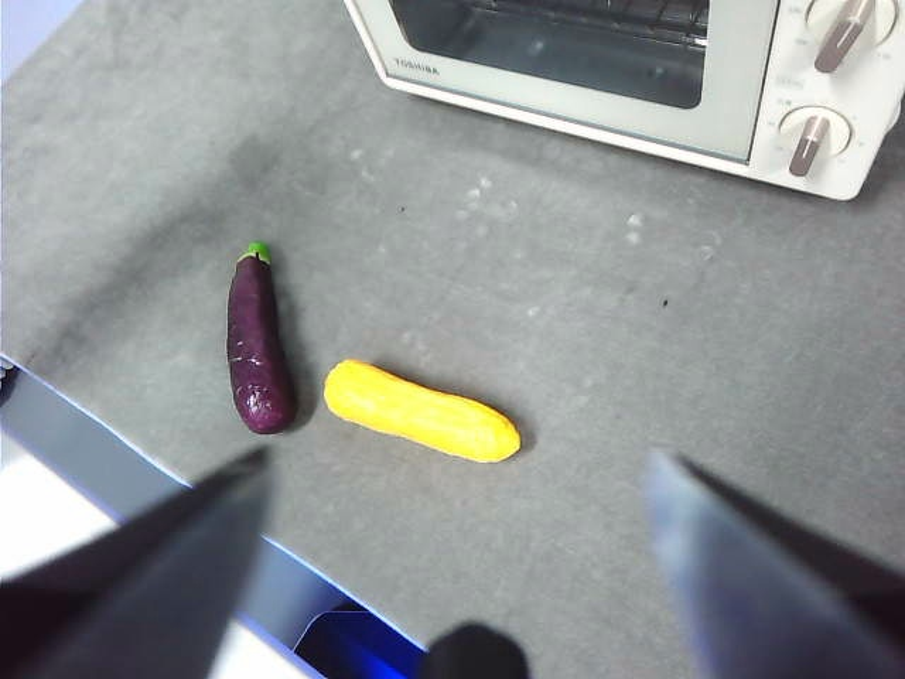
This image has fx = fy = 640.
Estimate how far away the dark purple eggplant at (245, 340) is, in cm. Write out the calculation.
Physical size: about 3.5 cm
Edge pixels: (226, 344), (277, 335)
Apparent size = sqrt((277 - 226)^2 + (344 - 335)^2) = 52 px
Depth = focal length * physical size / apparent size = 640 * 3.5 / 52 = 43.1 cm
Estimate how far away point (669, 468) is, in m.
0.124
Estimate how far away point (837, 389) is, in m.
0.370
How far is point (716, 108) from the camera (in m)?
0.381
